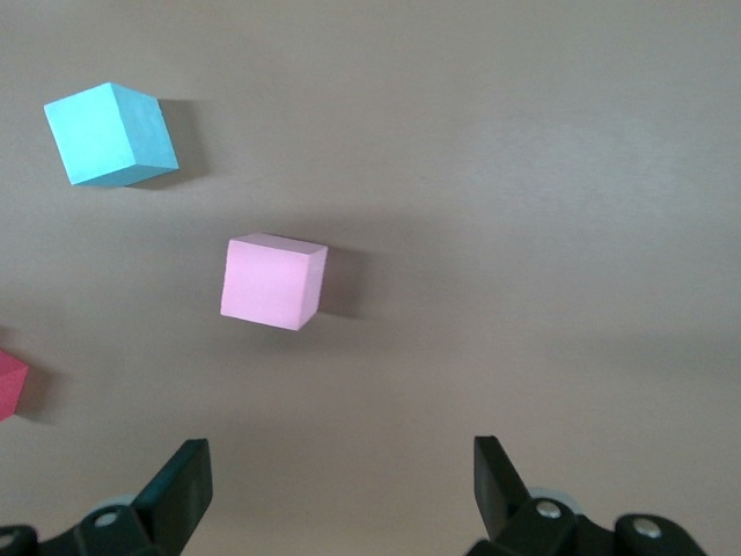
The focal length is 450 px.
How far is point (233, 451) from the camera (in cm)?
42.7
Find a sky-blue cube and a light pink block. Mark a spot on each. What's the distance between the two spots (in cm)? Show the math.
Sky-blue cube: pixel (109, 130), depth ≈ 32.5 cm
Light pink block: pixel (273, 275), depth ≈ 32.8 cm
Gap in the image plane ≈ 16.0 cm
Depth gap = 32.8 - 32.5 = 0.3 cm
Straight-line distance = √(gap in the image plane² + depth gap²) = √(16.0² + 0.3²) = 16.0 cm
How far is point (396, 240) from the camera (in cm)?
37.2
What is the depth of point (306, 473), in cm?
42.1
